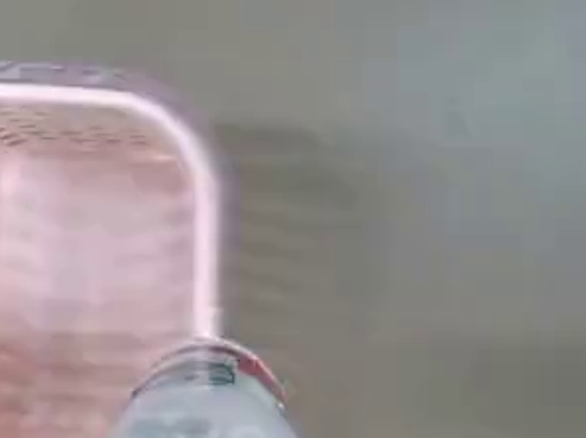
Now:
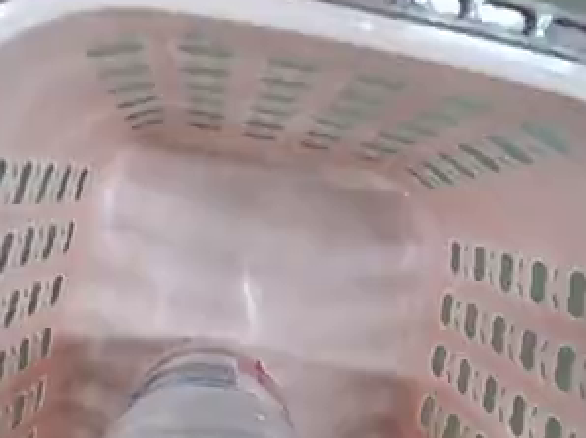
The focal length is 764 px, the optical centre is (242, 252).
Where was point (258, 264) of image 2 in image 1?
[97, 214]
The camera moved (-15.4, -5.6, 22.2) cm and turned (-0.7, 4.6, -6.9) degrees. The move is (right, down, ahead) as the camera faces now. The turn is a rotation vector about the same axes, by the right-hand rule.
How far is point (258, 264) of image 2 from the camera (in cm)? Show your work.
Match in image 1: (97, 214)
Lens distortion: small
With the camera's turn undone = (97, 214) rotated by (0.7, -4.6, 6.9) degrees = (39, 183)
Shift in x = 39 - 258 = -219 px
Pixels from centre = 39 - 242 = -203 px
Depth = (focal length * move right - pixels from centre * move ahead) / shift = (764 * (-15.4) - (-203) * 22.2) / (-219) = (-11765.6 - (-4506.6)) / (-219) = -7259 / (-219) = 33.1 cm
